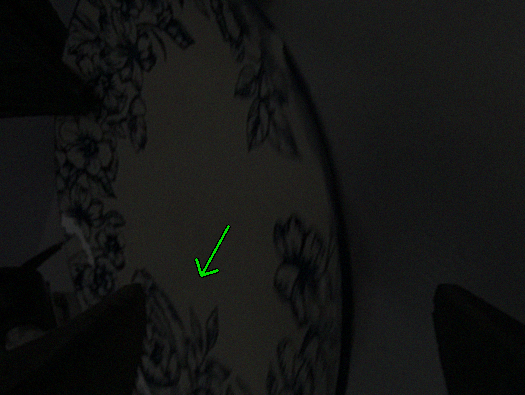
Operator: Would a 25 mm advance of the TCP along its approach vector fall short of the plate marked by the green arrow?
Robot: yes
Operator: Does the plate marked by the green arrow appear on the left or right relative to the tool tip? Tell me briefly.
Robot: Confirmed: left.
